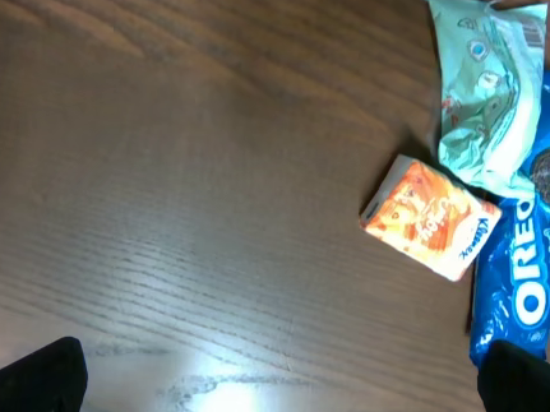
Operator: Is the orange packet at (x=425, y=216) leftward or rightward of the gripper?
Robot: right
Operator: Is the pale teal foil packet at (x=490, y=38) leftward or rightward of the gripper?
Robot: right
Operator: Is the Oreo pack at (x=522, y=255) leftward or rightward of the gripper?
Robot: right
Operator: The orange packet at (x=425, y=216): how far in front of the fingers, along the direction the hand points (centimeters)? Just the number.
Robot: 16
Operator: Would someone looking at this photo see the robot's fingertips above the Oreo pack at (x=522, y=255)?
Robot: no
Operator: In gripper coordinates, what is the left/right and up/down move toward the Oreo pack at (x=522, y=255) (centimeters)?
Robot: 16 right and 7 down
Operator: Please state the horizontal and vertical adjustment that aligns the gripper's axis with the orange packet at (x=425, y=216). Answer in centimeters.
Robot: 9 right and 4 down
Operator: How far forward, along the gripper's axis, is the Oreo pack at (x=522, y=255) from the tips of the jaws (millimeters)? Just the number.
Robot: 156
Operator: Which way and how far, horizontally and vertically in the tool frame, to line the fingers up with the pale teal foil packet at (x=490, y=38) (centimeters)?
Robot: 11 right and 6 up
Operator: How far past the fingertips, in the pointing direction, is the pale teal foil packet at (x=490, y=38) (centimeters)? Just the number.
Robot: 17
